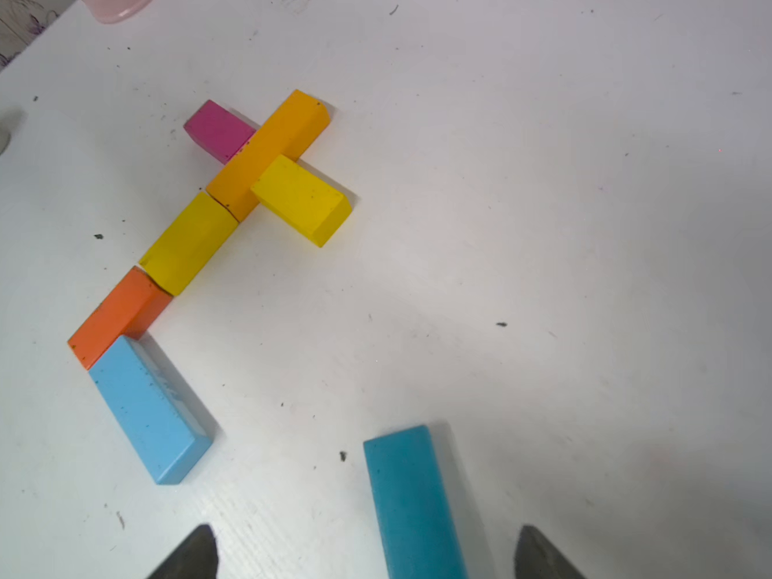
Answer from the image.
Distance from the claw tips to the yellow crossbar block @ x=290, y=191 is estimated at 7.7 inches.
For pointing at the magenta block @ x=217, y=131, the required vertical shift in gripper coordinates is up.
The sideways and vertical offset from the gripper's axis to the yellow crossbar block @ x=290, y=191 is 1.7 inches to the left and 2.0 inches up.
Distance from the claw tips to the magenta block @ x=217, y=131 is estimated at 10.8 inches.
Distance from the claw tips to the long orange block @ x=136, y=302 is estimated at 8.1 inches.
